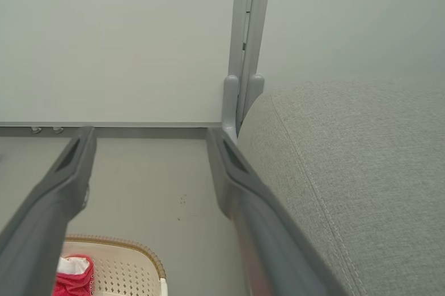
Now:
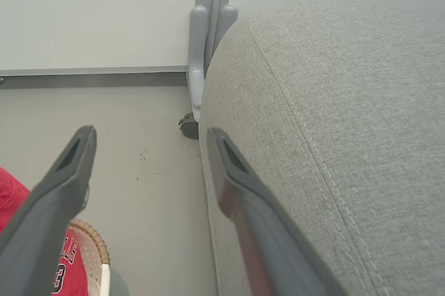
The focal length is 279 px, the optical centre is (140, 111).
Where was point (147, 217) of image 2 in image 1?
[188, 254]
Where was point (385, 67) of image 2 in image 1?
[367, 135]
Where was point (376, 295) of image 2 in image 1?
[350, 276]
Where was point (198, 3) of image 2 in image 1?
[230, 72]
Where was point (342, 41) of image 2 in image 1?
[339, 114]
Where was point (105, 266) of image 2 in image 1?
[162, 280]
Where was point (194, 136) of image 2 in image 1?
hidden
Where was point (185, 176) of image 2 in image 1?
[221, 220]
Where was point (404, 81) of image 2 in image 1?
[379, 145]
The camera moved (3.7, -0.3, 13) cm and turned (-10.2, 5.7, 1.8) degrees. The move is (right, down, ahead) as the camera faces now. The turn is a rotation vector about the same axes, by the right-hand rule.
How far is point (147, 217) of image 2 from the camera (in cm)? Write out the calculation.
Match in image 1: (188, 254)
Lens distortion: small
Corrected for the turn = (188, 254) rotated by (10.2, -5.7, -1.8) degrees = (161, 194)
Disparity in y = 194 - 217 = -23 px
Pixels from centre = 194 - 111 = 83 px
Depth = (focal length * move down - pixels from centre * move ahead) / disparity = (279 * (-0.3) - 83 * 13) / (-23) = (-83.7 - 1079) / (-23) = -1162.7 / (-23) = 50.6 cm
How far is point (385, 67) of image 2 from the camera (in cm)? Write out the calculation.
Match in image 1: (367, 135)
Lens distortion: too large to triangulate
Depth by eye: about 22.7 cm
